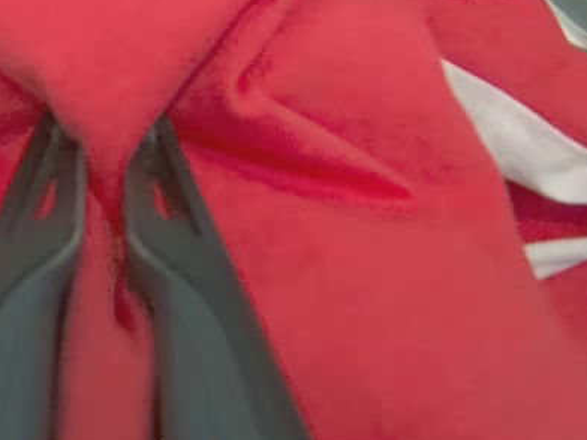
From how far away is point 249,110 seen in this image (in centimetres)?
9.5

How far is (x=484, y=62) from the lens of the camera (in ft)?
0.605

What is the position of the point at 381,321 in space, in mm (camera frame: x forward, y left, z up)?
(96, -10, -12)

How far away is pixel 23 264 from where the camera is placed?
0.238 feet

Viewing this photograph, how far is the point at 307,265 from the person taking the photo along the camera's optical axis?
9.6 centimetres

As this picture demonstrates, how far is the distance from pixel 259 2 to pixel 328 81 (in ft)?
0.056

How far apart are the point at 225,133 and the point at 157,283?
0.092 feet

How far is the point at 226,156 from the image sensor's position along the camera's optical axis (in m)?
0.099

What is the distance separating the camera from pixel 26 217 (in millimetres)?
78

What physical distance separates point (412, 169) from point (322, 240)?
1.9 centimetres

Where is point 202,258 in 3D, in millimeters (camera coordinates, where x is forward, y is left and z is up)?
(78, 9, -4)

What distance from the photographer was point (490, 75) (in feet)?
0.597

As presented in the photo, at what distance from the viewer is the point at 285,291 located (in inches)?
3.72

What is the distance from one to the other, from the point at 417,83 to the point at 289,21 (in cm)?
2.1

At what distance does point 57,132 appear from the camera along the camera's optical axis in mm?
87

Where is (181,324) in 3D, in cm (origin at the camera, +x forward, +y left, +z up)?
(7.2, 1.0, -1.0)
